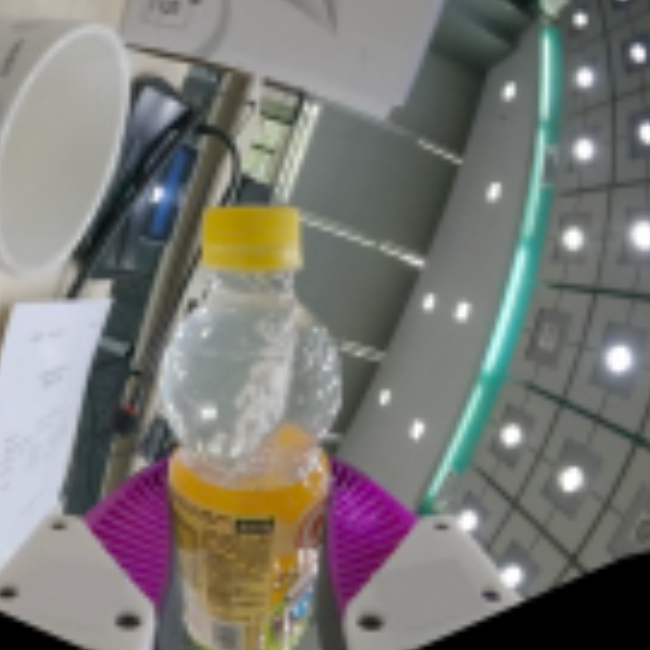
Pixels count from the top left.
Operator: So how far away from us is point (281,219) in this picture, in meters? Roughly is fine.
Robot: It's roughly 0.10 meters from the lens.
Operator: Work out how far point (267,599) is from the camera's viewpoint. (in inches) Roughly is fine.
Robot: 4 inches.
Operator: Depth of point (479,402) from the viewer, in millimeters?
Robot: The camera is 3384 millimeters from point (479,402).
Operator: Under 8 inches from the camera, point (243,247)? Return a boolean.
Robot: true
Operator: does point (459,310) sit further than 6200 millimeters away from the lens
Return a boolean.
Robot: false
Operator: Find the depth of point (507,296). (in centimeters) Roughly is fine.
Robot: That's 334 centimeters.
